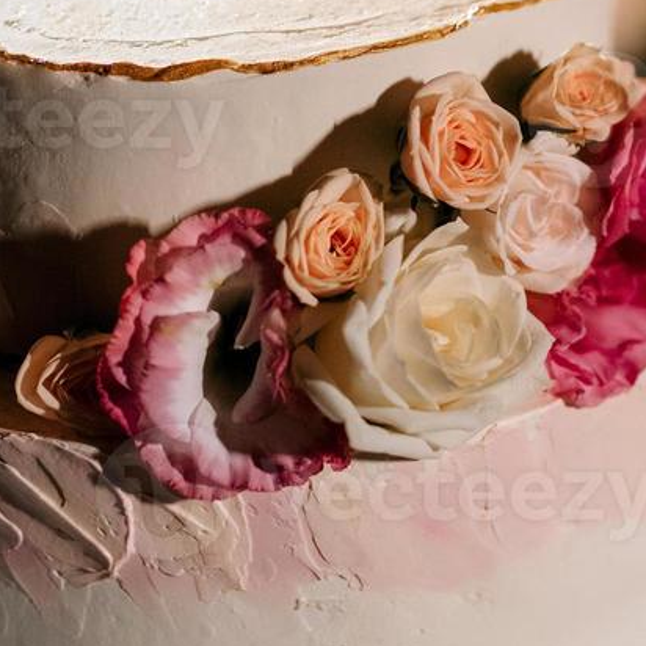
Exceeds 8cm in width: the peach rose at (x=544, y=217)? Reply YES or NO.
NO.

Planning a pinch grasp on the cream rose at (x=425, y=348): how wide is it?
4.7cm.

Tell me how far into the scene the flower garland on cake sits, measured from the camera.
48.7cm.

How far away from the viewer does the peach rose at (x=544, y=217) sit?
50.6cm.

